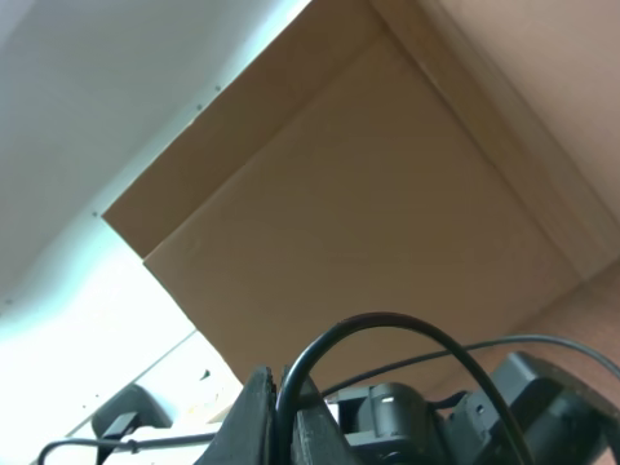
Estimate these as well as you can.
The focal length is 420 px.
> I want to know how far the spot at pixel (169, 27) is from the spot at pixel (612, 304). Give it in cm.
219.4 cm.
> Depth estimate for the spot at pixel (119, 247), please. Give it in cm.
234.9 cm.
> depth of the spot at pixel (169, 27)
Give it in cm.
211.1 cm.
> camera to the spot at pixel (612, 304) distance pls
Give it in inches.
28.9 in.
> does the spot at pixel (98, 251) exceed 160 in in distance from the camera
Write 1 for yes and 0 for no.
0
